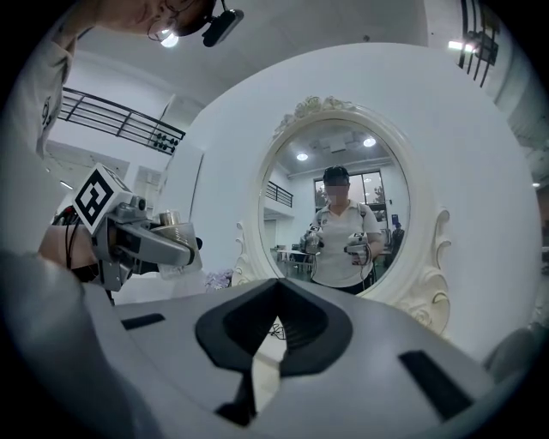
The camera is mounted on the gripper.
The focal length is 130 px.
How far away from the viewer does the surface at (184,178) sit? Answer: 90.3 centimetres.
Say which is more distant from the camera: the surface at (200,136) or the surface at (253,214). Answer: The surface at (200,136).
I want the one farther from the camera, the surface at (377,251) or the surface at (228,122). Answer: The surface at (228,122).
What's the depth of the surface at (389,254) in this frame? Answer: 22.8 centimetres.
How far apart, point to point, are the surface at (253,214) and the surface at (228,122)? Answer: 89.4 centimetres.
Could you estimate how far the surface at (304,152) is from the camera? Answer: 40.5 centimetres.
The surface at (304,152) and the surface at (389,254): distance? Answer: 38.3 centimetres.
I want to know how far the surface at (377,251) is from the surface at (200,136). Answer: 194.6 centimetres.
